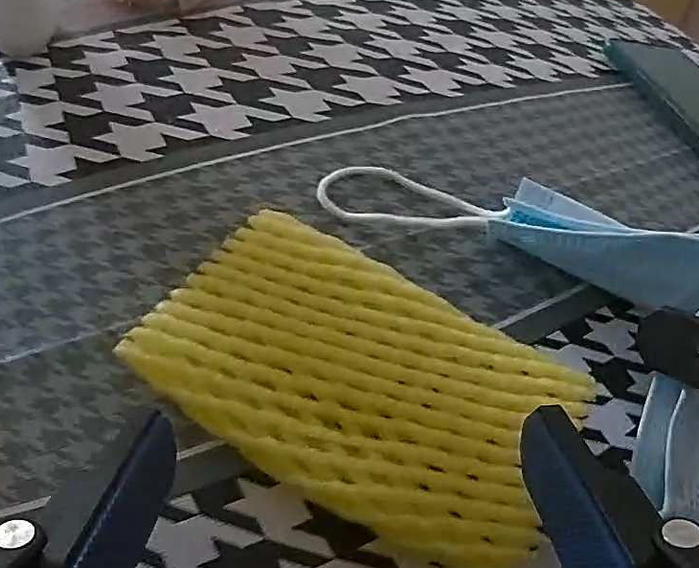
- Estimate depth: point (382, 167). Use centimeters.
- Approximately 22.1 cm
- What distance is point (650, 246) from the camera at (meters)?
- Approximately 0.165 m
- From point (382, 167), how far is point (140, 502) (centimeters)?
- Approximately 16.0 cm
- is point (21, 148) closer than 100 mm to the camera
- No
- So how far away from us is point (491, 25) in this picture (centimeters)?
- Approximately 32.5 cm
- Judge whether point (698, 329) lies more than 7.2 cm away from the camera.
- Yes
